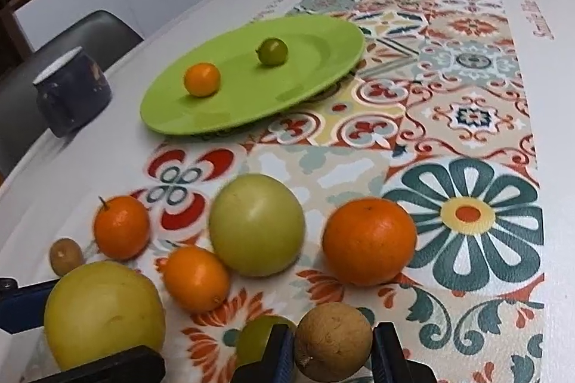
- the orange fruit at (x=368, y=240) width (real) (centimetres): 4.1
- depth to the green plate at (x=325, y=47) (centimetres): 31.4
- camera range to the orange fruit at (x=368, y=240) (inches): 5.9
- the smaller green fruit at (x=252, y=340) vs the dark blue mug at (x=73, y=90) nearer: smaller green fruit
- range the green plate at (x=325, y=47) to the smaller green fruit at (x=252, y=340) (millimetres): 280
